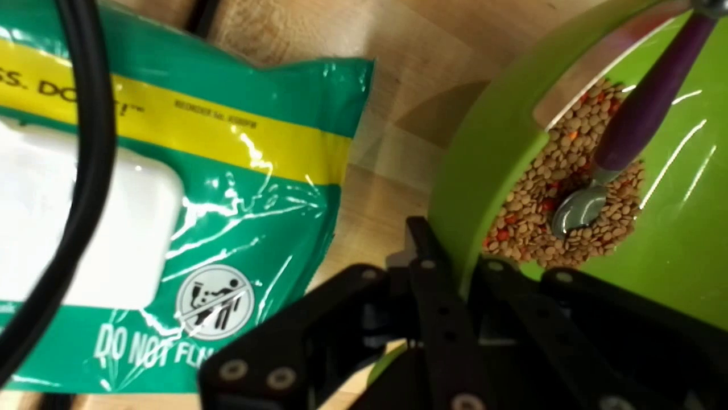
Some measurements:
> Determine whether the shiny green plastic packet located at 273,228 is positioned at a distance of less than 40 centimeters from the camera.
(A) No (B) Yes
(B) Yes
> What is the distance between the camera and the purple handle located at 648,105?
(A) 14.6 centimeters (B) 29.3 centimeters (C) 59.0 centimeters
(A) 14.6 centimeters
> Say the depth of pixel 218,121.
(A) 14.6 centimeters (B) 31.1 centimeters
(A) 14.6 centimeters
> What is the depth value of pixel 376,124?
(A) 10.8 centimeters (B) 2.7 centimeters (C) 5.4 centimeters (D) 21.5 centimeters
(D) 21.5 centimeters
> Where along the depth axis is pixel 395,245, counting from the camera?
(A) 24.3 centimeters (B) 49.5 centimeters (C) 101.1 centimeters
(A) 24.3 centimeters
